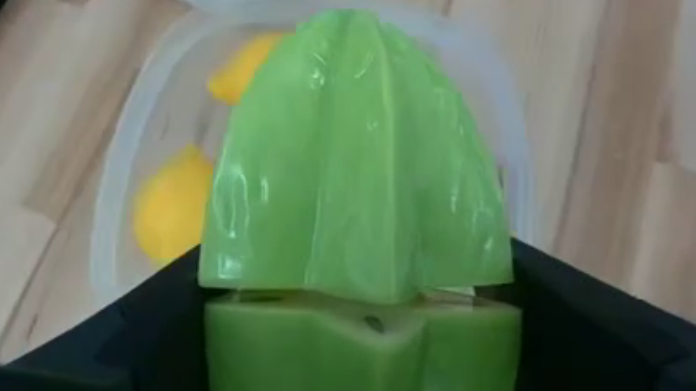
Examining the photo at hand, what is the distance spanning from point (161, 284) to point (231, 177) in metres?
0.02

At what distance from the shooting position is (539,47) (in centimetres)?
29.5

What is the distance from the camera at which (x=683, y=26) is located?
0.30m

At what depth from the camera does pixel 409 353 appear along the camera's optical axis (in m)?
0.08

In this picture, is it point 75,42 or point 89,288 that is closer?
point 89,288

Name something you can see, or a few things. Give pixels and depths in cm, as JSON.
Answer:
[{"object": "ribbed green toy fruit", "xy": [359, 217], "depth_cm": 7.9}]

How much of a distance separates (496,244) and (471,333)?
0.045 feet

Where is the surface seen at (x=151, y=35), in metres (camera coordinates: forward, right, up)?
(0.298, -0.109, 0.089)

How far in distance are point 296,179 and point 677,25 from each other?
292 mm

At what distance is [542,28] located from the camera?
0.976 ft

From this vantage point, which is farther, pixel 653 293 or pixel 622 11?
pixel 622 11

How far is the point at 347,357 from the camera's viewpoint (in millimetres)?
76

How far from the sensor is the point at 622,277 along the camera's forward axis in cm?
26.1

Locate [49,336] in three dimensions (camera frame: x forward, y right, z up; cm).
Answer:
(25.3, -13.9, -6.6)

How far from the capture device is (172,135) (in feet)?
0.88

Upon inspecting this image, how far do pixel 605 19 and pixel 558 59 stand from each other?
0.117ft

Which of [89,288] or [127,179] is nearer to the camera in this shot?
[127,179]

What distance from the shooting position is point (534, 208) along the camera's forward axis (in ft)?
0.89
